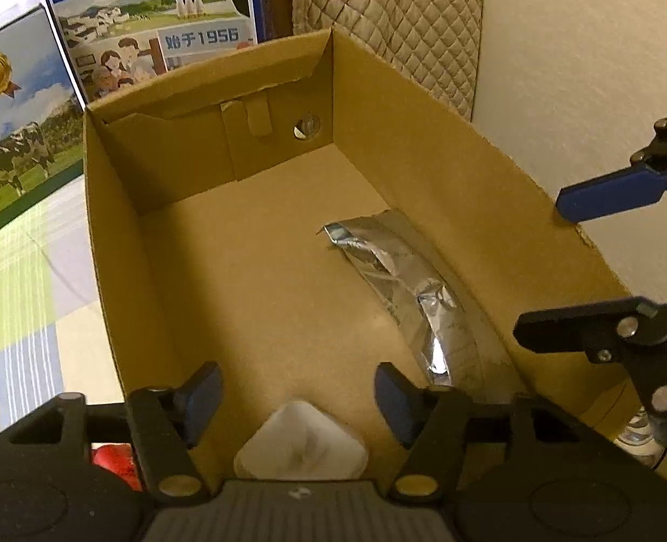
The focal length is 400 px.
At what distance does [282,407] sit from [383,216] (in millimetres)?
163

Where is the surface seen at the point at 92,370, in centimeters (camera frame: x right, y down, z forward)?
(-18.1, 7.6, 26.0)

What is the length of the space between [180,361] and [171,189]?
0.162 m

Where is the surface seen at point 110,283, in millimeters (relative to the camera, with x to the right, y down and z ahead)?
(-102, 6, 165)

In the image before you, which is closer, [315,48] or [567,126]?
[315,48]

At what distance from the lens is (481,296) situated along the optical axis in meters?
0.274

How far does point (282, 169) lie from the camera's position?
377 mm

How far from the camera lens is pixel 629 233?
1.860ft

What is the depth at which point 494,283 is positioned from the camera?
0.836 feet

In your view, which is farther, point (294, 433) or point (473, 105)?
point (473, 105)

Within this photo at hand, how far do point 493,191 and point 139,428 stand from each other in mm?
215

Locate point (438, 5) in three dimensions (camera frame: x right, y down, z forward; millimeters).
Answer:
(181, -430, 538)

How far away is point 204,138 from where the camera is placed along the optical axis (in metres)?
0.314

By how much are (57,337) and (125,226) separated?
11.8cm

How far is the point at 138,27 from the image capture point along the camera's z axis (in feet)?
1.025

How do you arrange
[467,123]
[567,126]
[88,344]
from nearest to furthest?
[467,123] → [88,344] → [567,126]

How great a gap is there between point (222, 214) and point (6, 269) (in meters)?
0.235

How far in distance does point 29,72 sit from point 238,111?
0.697 feet

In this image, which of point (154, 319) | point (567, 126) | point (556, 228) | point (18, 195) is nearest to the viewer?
point (556, 228)

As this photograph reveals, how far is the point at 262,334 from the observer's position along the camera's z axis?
28.1 cm

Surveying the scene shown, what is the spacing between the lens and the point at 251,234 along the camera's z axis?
33.2 cm

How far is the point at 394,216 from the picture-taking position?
31.7 centimetres
